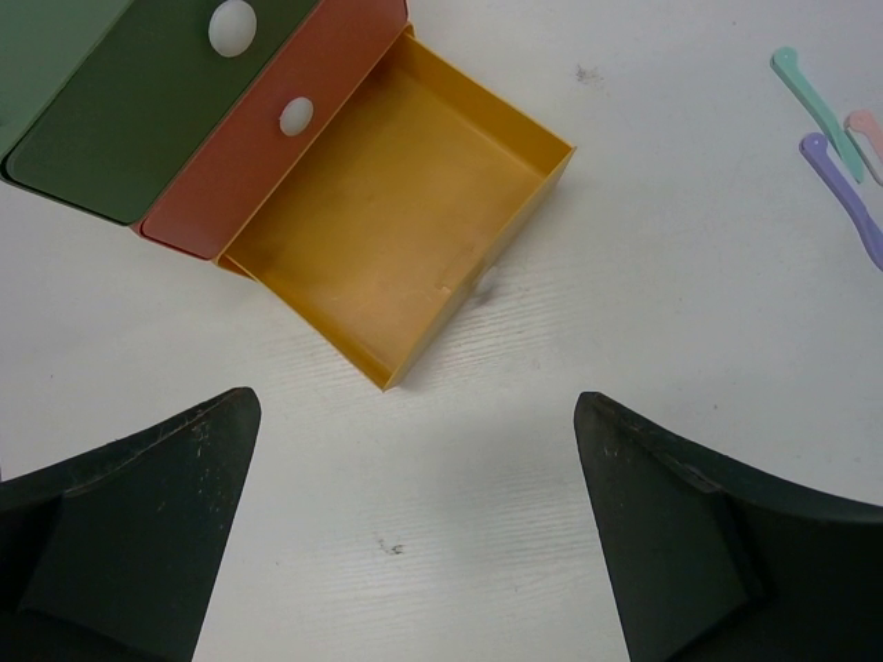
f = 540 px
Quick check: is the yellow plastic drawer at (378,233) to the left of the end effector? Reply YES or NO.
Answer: YES
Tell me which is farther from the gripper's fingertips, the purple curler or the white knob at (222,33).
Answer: purple curler
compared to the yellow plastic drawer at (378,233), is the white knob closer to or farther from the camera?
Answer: closer
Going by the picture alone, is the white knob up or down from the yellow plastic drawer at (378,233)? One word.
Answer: up
